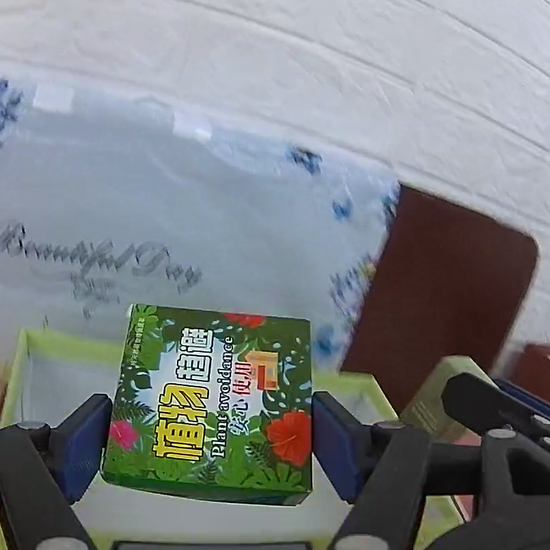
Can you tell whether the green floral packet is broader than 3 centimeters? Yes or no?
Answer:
Yes
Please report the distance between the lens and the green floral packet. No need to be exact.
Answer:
14 centimeters
